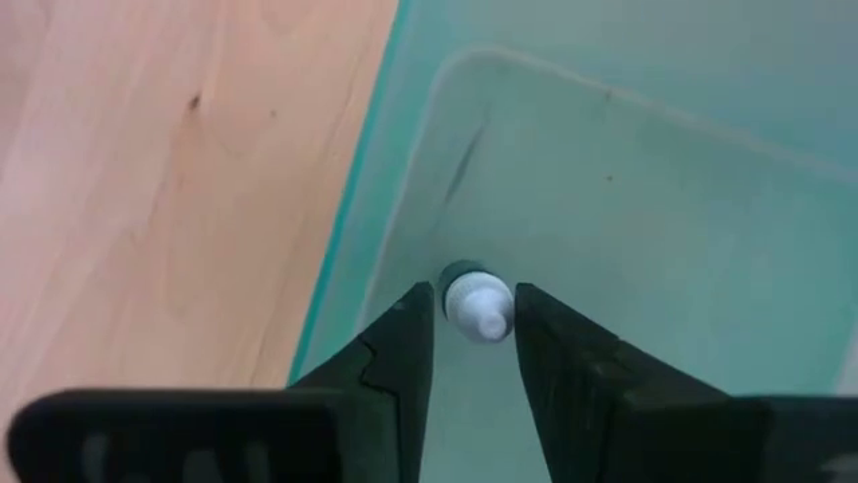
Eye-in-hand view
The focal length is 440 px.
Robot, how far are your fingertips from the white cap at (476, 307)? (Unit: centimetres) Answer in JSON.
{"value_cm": 0.3}
